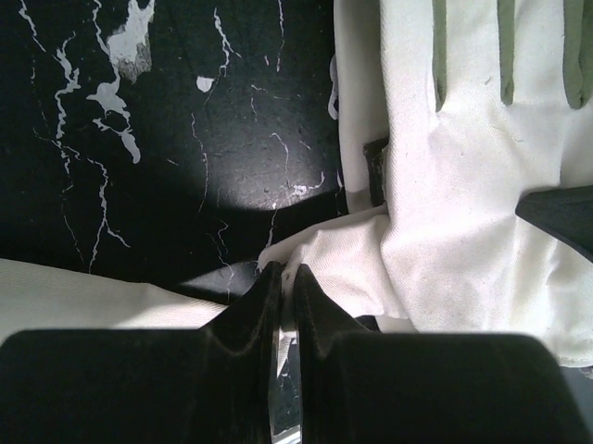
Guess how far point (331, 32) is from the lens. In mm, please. ~138 mm
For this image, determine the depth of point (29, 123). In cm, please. ~10.8 cm
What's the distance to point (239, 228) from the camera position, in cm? ~15.2 cm
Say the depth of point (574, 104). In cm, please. ~16.1 cm
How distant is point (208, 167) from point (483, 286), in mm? ~142 mm
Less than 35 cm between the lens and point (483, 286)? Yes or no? Yes
